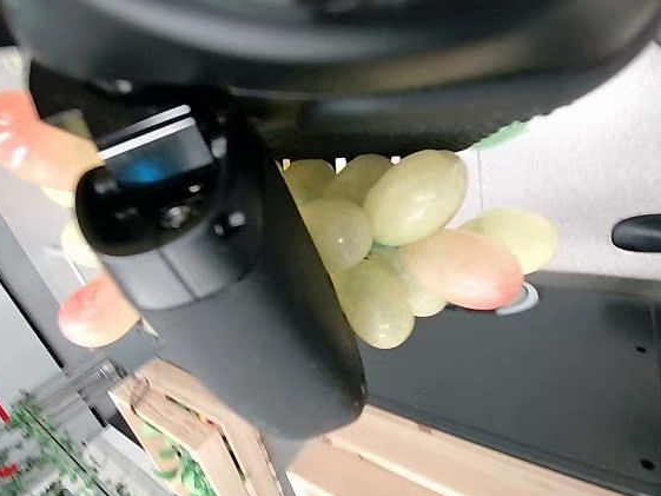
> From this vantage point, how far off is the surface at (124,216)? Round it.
Approx. 5 cm
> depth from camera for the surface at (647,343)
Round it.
Approx. 52 cm
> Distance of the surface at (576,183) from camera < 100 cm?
Yes
